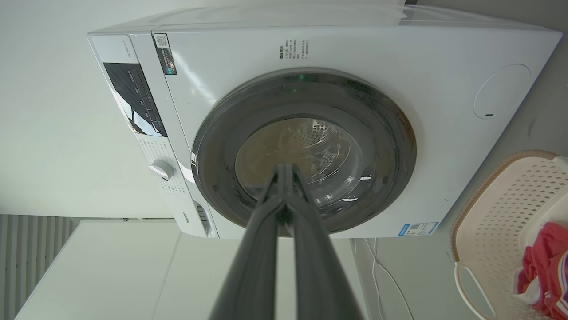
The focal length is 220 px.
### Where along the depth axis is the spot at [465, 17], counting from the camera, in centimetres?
41.1 cm

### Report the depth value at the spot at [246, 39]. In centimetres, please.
35.1 cm

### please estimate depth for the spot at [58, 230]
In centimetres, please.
150.3 cm

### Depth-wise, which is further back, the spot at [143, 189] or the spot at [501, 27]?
the spot at [143, 189]

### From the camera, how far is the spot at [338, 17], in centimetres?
40.7 cm

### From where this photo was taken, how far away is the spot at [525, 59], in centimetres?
37.2 cm

